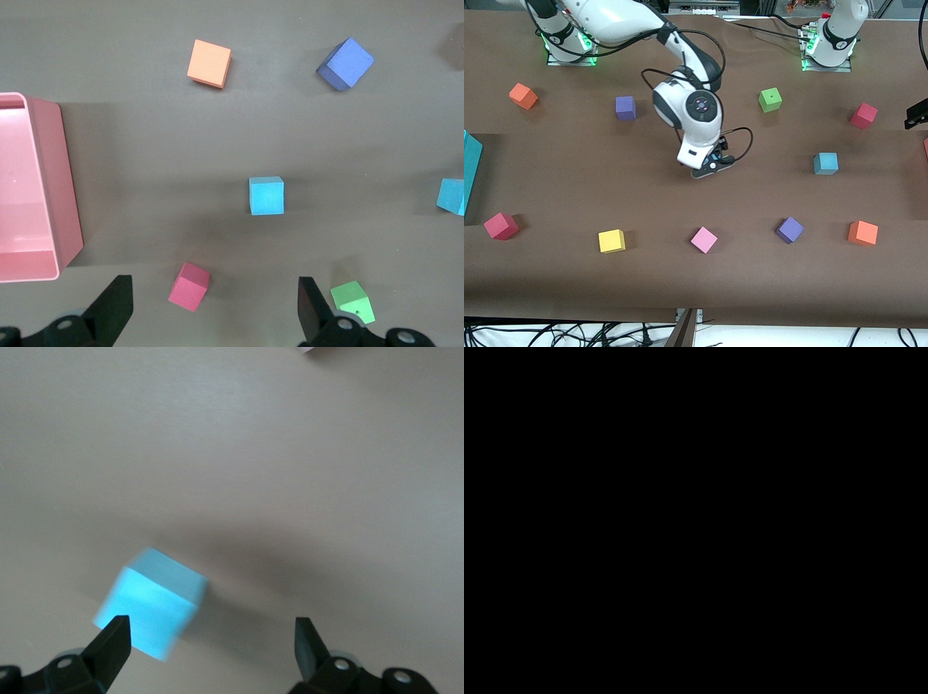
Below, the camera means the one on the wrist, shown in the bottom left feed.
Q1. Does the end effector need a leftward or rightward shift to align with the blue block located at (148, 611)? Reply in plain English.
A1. To bring the tool in line with the blue block located at (148, 611), nudge it left.

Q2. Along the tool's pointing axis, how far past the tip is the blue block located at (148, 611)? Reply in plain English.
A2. Along where the gripper points, the separation between its tips and the blue block located at (148, 611) is 59 millimetres.

